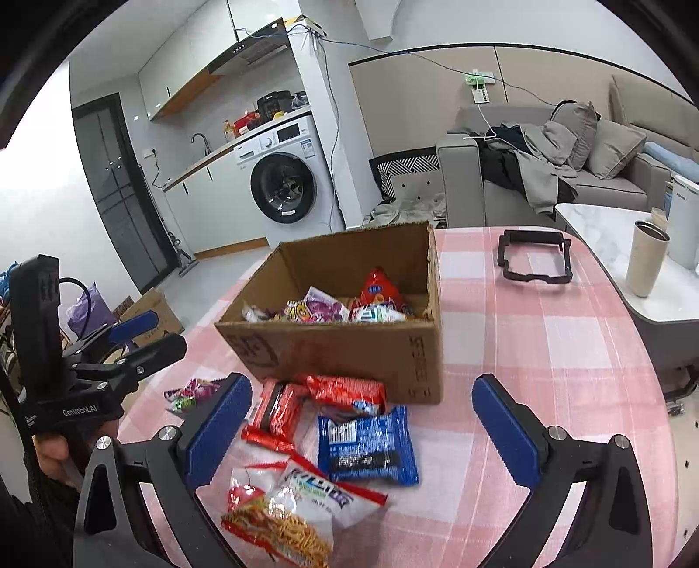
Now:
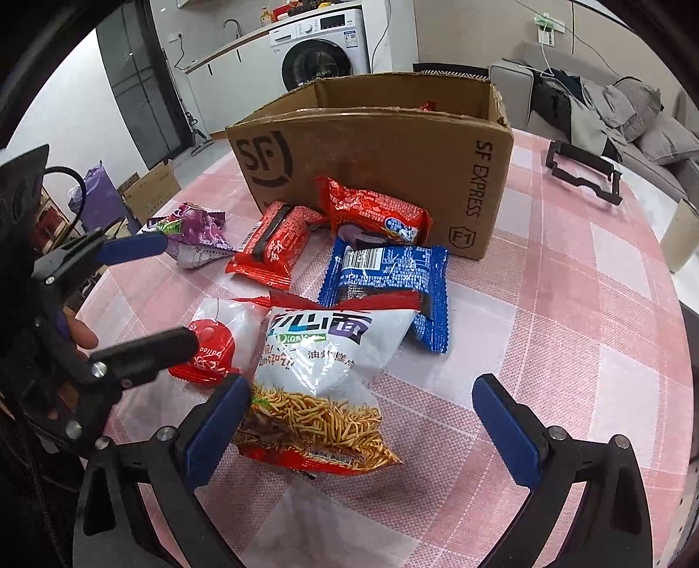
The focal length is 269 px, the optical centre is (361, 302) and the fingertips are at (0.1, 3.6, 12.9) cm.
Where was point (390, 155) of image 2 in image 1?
[347, 353]
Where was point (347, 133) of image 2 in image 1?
[311, 339]
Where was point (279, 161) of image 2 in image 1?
[265, 353]
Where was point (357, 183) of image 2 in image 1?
[328, 368]
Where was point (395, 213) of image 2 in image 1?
[359, 395]
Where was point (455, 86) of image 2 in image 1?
[396, 237]
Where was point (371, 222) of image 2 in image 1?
[343, 405]
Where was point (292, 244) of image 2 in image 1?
[290, 418]
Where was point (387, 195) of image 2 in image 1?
[352, 378]
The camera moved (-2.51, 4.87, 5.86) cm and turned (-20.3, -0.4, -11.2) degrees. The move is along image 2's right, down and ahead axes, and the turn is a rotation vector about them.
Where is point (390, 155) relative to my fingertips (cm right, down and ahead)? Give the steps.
Same point in image 1: (347, 353)
Lens distortion: too large to triangulate
Estimated depth ≈ 13.6 cm
Right of the camera ≈ 1.7 cm
Down from the camera ≈ -8.4 cm
From the fingertips = (right, down, depth) - fingertips = (1.7, -8.4, 13.6) - (0.1, 3.6, 12.9) = (1.6, -12.0, 0.7) cm
Between the fingers? no
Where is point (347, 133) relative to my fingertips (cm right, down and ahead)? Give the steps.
Same point in image 1: (311, 339)
Lens distortion: too large to triangulate
Estimated depth ≈ 13.3 cm
Right of the camera ≈ -0.8 cm
Down from the camera ≈ -9.8 cm
From the fingertips = (right, down, depth) - fingertips = (-0.8, -9.8, 13.3) - (0.1, 3.6, 12.9) = (-0.9, -13.4, 0.4) cm
Between the fingers? no
